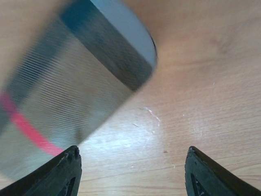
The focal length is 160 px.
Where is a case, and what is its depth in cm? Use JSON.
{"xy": [69, 90], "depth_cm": 12.3}
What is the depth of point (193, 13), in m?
0.099
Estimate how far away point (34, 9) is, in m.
0.103
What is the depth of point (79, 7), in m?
0.099
